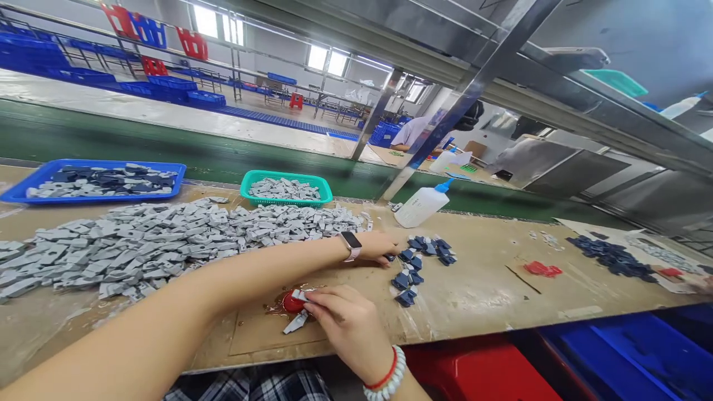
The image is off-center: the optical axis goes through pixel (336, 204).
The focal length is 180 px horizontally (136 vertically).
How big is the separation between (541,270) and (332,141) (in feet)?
3.701

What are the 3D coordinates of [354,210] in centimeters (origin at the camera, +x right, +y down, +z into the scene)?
(5.4, 2.4, 52.2)

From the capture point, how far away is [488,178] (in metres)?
1.390

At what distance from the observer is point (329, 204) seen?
1.664 feet

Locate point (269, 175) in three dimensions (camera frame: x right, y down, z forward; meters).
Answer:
(-0.188, -0.104, 0.497)

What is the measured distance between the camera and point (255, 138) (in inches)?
31.28

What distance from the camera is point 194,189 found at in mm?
431

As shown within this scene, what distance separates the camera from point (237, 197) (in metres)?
0.444

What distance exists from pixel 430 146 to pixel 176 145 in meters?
0.829

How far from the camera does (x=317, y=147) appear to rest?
0.891 meters

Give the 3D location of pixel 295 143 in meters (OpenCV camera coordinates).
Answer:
(-0.198, -0.386, 0.857)

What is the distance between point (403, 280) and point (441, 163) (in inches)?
40.71

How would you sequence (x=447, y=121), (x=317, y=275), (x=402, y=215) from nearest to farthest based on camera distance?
(x=317, y=275) < (x=447, y=121) < (x=402, y=215)

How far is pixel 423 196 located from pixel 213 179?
0.565 metres

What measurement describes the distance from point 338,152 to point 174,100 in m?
3.761

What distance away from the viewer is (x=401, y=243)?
451 mm

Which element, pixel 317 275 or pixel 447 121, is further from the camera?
pixel 447 121

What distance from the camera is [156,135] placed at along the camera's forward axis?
0.640m

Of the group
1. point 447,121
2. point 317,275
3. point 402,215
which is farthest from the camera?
point 402,215

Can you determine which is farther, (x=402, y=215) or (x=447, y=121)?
(x=402, y=215)

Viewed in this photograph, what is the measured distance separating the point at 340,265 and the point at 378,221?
0.717 ft

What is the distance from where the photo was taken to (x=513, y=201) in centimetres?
158.3
